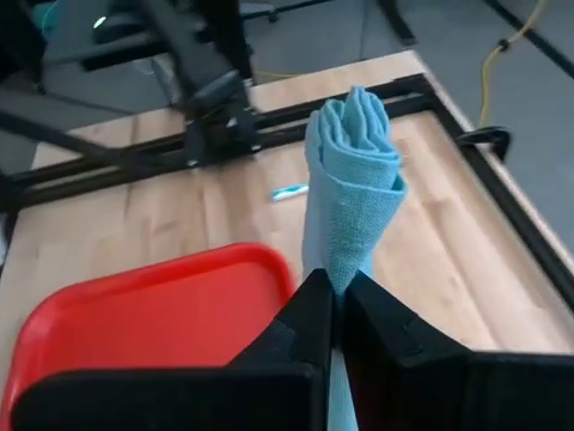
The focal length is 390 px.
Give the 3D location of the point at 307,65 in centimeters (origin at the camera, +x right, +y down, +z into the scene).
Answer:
(12.5, -88.9, 229.6)

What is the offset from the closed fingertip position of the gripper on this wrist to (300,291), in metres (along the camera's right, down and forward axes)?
(-0.010, -0.002, -0.021)

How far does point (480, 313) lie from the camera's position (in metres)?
0.449

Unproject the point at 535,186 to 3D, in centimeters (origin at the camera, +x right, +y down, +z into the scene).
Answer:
(102.2, -12.1, 156.4)

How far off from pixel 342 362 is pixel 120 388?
6.7cm

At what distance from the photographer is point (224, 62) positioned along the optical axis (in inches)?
22.28

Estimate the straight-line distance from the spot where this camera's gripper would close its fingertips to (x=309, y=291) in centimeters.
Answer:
2.3

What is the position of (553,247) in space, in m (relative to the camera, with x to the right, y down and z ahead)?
(0.331, 0.039, 0.472)

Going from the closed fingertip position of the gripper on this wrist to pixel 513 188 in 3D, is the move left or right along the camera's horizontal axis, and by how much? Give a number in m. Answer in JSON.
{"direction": "right", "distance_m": 0.306}

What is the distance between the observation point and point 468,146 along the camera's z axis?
0.589m

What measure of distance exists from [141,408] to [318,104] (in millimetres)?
697

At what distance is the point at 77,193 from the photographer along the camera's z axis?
0.660 meters

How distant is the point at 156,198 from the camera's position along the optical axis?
2.079 ft

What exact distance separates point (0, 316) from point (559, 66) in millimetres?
2521

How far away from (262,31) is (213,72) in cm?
229.4

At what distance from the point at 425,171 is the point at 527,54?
2.044m

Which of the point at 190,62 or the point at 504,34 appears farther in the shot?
the point at 504,34

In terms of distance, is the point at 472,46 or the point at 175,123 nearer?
the point at 175,123

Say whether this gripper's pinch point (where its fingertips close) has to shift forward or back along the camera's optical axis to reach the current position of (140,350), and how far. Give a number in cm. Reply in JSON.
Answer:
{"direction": "forward", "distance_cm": 37.1}

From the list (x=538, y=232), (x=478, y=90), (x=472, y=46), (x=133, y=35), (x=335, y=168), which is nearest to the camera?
(x=335, y=168)

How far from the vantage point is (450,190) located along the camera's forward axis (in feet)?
1.836

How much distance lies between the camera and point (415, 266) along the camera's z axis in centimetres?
49.7

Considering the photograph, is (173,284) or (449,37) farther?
(449,37)

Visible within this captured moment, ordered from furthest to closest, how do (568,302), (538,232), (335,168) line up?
(538,232), (568,302), (335,168)

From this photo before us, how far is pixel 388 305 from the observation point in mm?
78

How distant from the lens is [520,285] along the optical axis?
462 millimetres

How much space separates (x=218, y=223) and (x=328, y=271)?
19.67 inches
